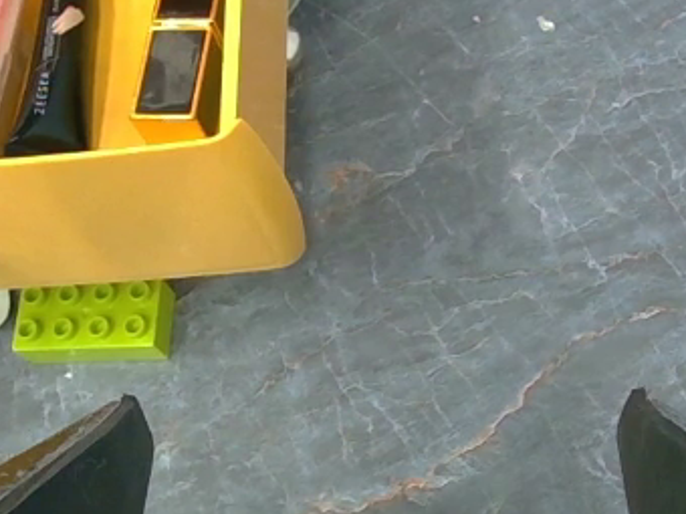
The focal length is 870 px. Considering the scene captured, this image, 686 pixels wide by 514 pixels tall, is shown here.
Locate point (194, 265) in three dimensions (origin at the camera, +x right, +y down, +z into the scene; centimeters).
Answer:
(-4.7, 0.3, 28.1)

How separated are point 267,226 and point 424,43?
0.682 feet

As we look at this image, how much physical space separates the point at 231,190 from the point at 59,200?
0.157ft

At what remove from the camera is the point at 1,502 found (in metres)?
0.097

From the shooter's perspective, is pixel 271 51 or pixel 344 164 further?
pixel 344 164

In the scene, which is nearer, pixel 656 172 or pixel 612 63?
pixel 656 172

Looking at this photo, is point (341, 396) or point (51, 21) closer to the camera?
point (51, 21)

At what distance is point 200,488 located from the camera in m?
0.356

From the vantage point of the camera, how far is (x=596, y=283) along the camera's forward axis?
0.365 metres

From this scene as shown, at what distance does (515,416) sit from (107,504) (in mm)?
244

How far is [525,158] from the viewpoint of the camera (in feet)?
1.302

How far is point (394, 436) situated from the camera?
0.351 meters

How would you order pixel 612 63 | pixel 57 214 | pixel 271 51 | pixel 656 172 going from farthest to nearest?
pixel 612 63 → pixel 656 172 → pixel 271 51 → pixel 57 214

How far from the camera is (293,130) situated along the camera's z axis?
16.72 inches

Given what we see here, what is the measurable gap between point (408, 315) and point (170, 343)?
0.104 meters

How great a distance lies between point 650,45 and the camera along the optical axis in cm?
41.2

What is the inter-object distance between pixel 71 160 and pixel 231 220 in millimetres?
48

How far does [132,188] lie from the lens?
239 millimetres

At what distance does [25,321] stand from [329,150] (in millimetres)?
156

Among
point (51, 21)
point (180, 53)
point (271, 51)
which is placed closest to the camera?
point (271, 51)

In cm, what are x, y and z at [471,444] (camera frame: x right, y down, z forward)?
(5.2, 7.5, 34.4)

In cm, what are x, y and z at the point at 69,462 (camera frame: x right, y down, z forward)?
(-3.5, 2.7, 11.2)

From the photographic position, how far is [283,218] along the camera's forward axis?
0.265 m
